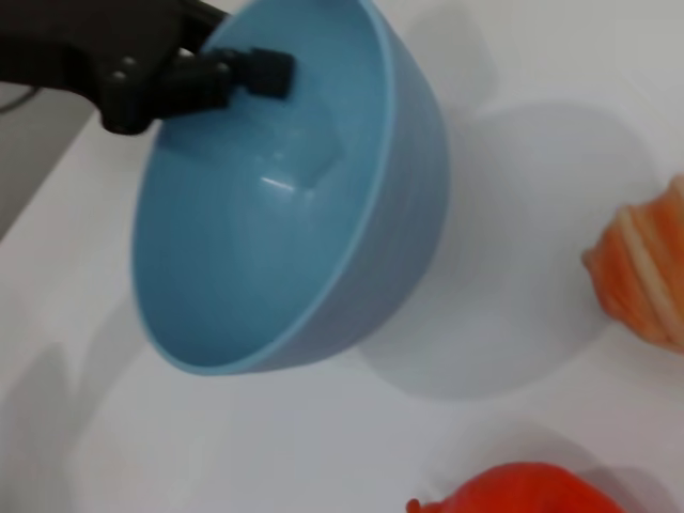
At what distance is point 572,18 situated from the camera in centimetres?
36.2

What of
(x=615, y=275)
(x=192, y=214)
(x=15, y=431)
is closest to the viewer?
(x=615, y=275)

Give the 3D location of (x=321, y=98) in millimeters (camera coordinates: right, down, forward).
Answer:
(-14, -81, 331)

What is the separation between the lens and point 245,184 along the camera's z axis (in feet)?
1.172

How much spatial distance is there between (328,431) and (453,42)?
0.254m

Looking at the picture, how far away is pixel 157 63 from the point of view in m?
0.288

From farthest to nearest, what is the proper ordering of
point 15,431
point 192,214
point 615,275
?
point 15,431 > point 192,214 > point 615,275

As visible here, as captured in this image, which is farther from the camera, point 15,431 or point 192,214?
point 15,431

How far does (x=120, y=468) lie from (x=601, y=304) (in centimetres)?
30.4

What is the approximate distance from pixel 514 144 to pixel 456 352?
117 mm

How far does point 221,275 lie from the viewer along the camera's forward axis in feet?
1.112

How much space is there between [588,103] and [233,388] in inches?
9.72

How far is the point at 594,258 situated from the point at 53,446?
1.276 feet

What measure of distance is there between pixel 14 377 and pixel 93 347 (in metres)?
0.103

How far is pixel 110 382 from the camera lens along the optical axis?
0.456m

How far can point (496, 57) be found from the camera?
1.257ft

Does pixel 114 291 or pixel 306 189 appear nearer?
pixel 306 189

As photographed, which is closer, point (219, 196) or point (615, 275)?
point (615, 275)

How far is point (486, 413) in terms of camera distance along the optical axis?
276mm

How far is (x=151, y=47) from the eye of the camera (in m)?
0.291

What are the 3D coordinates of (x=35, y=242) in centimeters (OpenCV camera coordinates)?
(-31.5, -1.6, 65.6)

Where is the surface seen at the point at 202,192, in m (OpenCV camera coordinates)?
(-0.079, -0.035, 0.350)

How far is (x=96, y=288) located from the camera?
1.757 ft
